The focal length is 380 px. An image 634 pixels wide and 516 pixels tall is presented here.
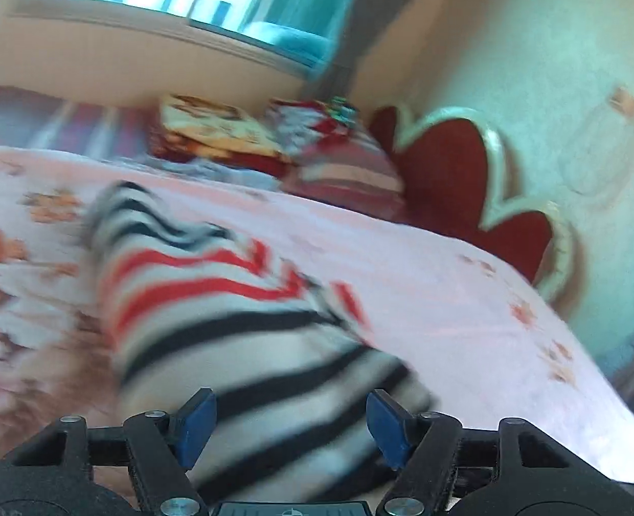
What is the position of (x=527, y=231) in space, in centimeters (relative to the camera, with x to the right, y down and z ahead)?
(74.4, -11.3, 120.7)

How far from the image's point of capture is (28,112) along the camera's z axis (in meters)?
1.069

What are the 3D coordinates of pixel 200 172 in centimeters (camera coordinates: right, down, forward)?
(-31.3, -24.0, 99.4)

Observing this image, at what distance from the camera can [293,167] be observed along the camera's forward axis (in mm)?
1395

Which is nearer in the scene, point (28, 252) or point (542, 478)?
point (542, 478)

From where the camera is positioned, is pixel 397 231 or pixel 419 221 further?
pixel 419 221

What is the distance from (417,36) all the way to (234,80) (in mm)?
1052

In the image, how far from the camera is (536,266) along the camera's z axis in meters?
1.150

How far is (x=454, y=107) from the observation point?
1.669 metres

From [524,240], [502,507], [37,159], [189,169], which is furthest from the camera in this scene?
[524,240]

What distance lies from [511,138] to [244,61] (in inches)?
49.05

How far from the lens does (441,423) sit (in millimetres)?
92

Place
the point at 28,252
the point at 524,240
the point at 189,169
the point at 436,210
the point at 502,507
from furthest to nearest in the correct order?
the point at 436,210
the point at 524,240
the point at 189,169
the point at 28,252
the point at 502,507

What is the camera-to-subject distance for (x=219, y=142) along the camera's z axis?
3.982 ft

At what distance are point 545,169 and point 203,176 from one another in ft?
3.938

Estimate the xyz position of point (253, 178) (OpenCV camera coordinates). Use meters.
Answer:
(-0.173, -0.221, 1.037)

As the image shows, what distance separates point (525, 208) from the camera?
1.229 metres

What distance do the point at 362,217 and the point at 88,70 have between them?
1459 millimetres

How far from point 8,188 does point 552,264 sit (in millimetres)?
1358

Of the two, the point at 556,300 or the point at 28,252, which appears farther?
the point at 556,300

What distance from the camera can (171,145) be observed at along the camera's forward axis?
1127 millimetres

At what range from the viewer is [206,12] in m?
1.572

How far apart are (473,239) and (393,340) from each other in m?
1.159
